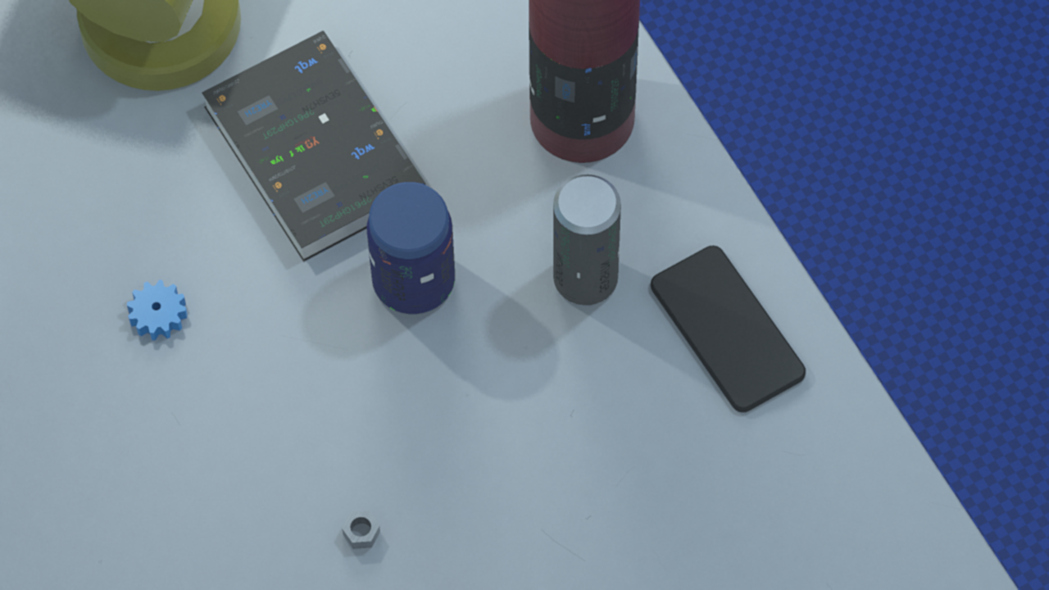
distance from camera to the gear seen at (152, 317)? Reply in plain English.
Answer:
The z-distance from the camera to the gear seen at (152, 317) is 276 cm.
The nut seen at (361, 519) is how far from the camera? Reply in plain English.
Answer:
Measured from the camera, the nut seen at (361, 519) is 269 cm away.
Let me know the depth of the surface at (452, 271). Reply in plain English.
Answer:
The camera depth at the surface at (452, 271) is 276 cm.
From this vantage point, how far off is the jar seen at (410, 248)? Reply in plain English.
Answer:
The camera depth at the jar seen at (410, 248) is 268 cm.
